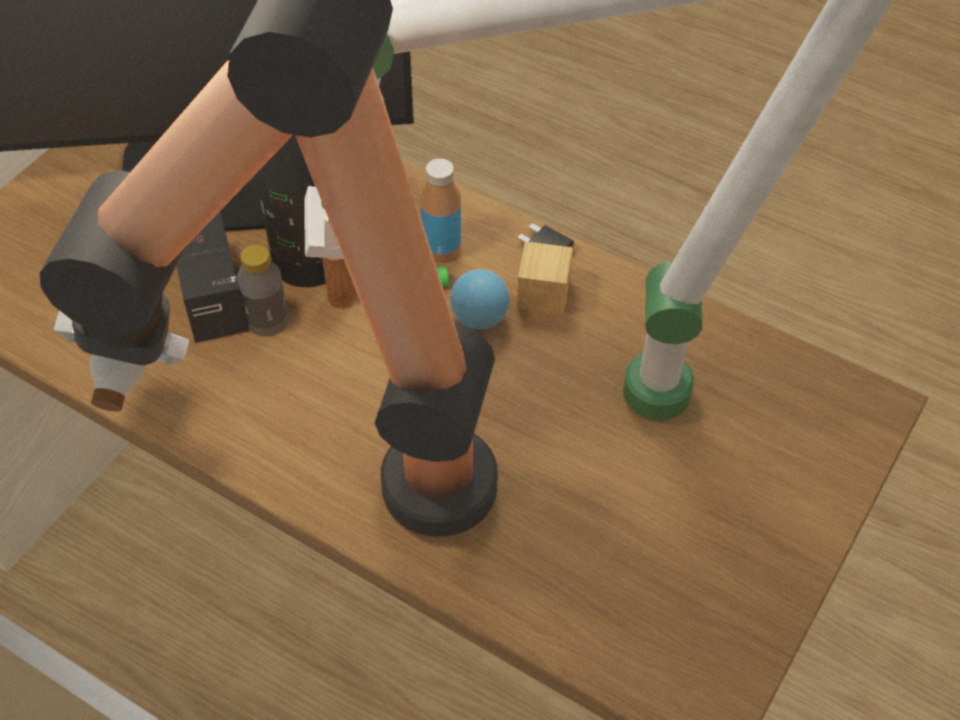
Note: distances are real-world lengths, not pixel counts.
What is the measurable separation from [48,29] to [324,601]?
1.042 m

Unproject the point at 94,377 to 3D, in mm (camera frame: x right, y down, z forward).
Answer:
(-372, 17, 1264)

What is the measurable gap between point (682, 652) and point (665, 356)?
0.977 feet

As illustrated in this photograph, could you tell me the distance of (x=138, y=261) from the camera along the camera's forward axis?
1025 mm

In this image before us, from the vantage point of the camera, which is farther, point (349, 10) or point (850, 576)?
point (850, 576)

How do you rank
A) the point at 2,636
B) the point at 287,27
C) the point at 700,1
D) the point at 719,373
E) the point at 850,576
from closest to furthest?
the point at 287,27 → the point at 700,1 → the point at 2,636 → the point at 719,373 → the point at 850,576

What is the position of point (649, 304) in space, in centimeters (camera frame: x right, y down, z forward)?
(16.7, -5.5, 129.0)

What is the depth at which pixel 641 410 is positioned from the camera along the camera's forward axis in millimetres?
1401

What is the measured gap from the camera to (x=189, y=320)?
1.439 m

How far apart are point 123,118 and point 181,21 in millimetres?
159

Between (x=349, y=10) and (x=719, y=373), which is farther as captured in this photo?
(x=719, y=373)

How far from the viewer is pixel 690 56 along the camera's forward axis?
9.637 feet

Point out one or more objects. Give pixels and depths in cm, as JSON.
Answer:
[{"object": "cylinder", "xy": [338, 283], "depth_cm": 146.8}]

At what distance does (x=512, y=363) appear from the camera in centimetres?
145.6

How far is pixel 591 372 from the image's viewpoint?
4.754 feet

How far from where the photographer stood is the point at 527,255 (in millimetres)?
1482

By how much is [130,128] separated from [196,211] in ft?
1.962

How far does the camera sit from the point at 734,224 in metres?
1.182
